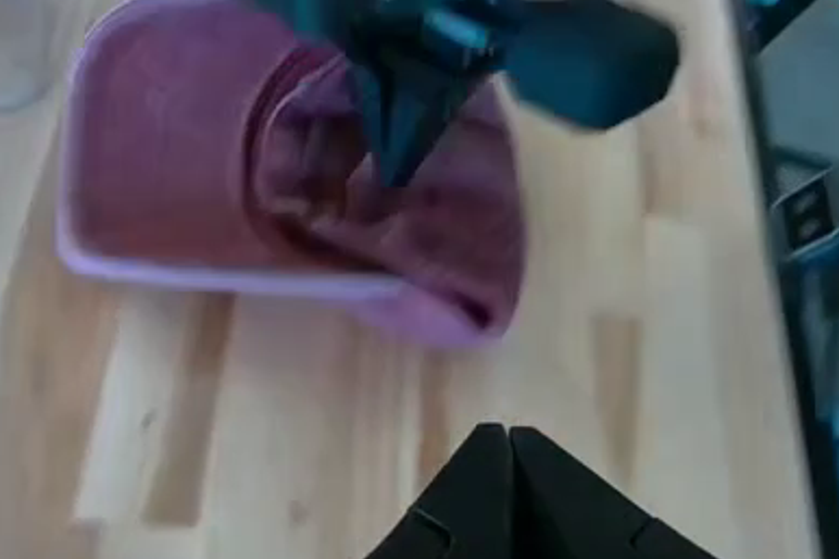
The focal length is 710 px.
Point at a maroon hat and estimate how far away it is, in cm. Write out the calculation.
Pixel: (224, 196)
Opposite edges: (68, 114), (518, 203)
Size in pixels = √((518 - 68)² + (203 - 114)²) = 459 px
Actual size ≈ 19.9 cm
Depth = focal length · actual size / size in pixels = 710 · 19.9 / 459 = 30.8 cm
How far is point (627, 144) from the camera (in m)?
0.445
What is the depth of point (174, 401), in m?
0.293
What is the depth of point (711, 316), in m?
0.418
